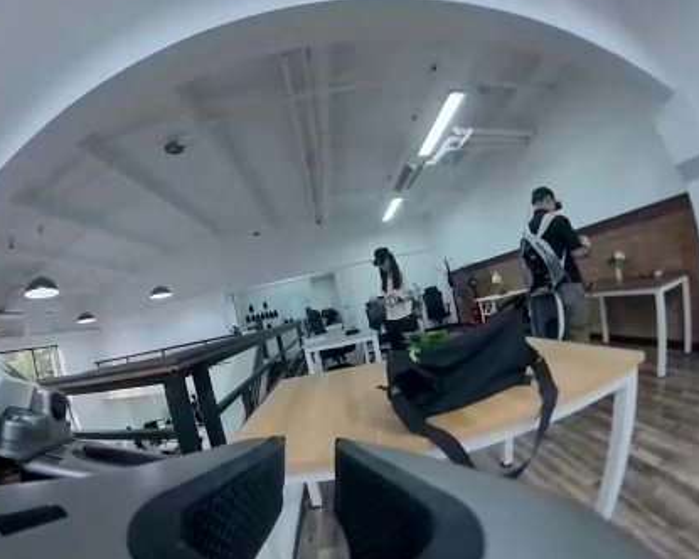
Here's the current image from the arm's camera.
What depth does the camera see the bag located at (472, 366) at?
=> ~0.60 meters.
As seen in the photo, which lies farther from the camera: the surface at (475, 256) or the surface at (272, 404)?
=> The surface at (475, 256).
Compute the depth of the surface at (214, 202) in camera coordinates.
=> ~4.54 meters.
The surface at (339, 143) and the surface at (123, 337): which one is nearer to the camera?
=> The surface at (339, 143).
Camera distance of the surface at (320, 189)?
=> ~4.80 meters.
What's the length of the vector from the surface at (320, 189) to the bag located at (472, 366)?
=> ~4.70 meters.
